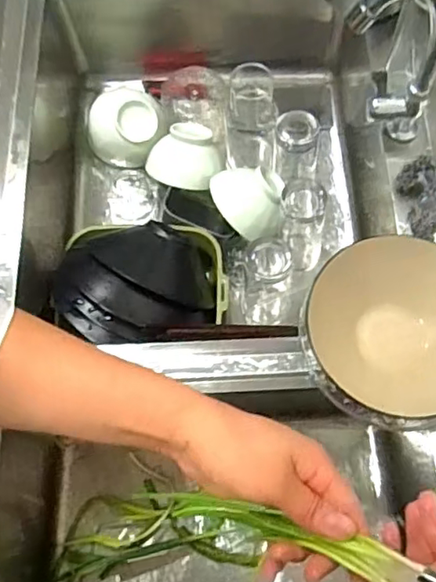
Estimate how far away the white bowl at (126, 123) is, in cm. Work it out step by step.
Edges: (126, 87), (126, 169)
Physical size ≈ 11.7 cm
Apparent size = 169 - 87 = 82 px
Focal length ≈ 580 px
Distance = focal length * physical size / apparent size = 580 * 11.7 / 82 = 82.8 cm
